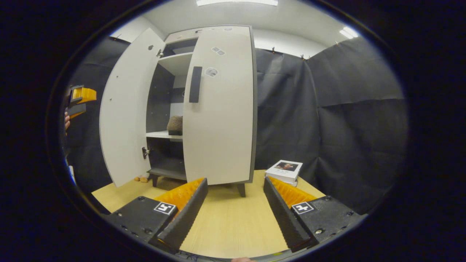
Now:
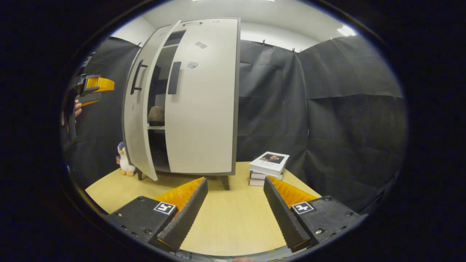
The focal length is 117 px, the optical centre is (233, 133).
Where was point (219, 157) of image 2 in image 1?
[237, 165]
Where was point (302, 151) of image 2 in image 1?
[314, 158]
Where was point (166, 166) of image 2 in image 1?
[182, 174]
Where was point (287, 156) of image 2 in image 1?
[300, 164]
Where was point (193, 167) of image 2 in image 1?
[211, 174]
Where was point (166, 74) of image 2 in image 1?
[183, 82]
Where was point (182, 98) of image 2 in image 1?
[203, 106]
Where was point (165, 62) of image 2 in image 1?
[179, 70]
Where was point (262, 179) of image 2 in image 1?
hidden
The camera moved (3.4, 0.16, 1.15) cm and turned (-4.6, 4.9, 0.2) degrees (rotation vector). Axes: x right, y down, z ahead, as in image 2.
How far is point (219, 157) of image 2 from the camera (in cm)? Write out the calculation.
Match in image 1: (237, 165)
Lens distortion: too large to triangulate
Estimated depth ≈ 43.7 cm
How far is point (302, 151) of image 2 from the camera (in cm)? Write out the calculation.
Match in image 1: (314, 158)
Lens distortion: too large to triangulate
Estimated depth ≈ 102.7 cm
